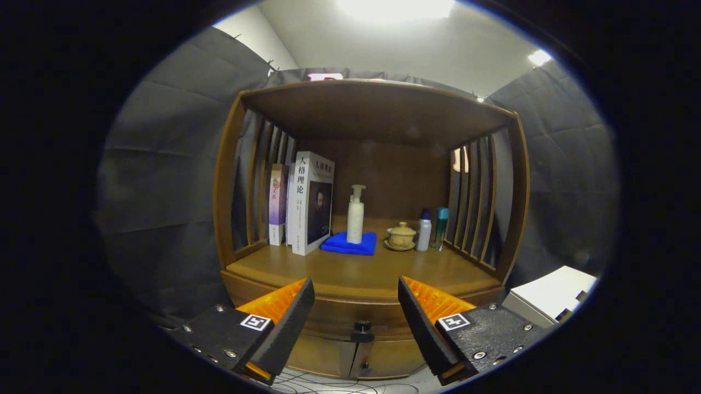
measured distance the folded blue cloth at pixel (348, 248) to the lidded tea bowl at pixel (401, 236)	145 mm
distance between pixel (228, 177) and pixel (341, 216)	396 mm
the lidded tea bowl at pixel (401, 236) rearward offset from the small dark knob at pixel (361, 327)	224 mm
